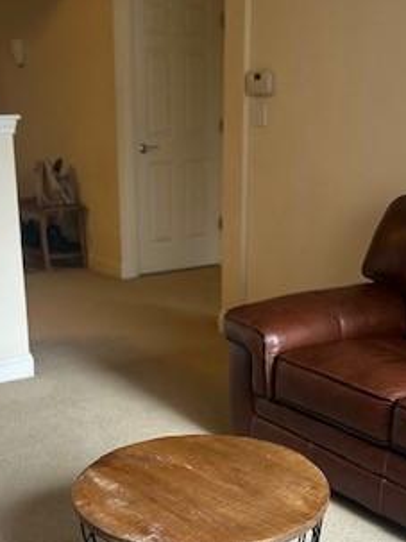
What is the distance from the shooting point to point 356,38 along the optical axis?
3.97 metres

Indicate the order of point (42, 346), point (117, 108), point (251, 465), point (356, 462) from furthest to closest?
point (117, 108)
point (42, 346)
point (356, 462)
point (251, 465)

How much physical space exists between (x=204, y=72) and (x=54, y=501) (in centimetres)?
443

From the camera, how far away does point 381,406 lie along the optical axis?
2537mm

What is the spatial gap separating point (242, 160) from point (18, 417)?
1.93 metres

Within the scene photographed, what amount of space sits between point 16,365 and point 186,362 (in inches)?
34.2

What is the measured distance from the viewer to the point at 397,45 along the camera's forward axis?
3.77m

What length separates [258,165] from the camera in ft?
15.2

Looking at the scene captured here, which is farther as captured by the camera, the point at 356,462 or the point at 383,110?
the point at 383,110

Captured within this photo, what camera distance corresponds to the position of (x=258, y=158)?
4.62 metres

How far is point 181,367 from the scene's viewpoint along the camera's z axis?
427cm

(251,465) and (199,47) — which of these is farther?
(199,47)

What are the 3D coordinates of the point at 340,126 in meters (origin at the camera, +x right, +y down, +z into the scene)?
(0.64, -0.66, 4.10)

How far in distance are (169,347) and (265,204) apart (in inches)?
36.4

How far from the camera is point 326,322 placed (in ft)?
10.1

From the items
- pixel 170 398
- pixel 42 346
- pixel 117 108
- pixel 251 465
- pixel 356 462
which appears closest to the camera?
pixel 251 465

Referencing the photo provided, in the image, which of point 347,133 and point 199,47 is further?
point 199,47

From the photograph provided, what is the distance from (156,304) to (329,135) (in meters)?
1.91

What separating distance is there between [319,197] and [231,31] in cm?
106

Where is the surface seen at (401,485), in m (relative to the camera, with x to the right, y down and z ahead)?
(0.60, 0.64, 2.50)

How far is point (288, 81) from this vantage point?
437 cm

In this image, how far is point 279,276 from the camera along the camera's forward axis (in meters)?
4.55

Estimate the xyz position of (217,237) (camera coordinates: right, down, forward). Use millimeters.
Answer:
(111, -261, 6849)
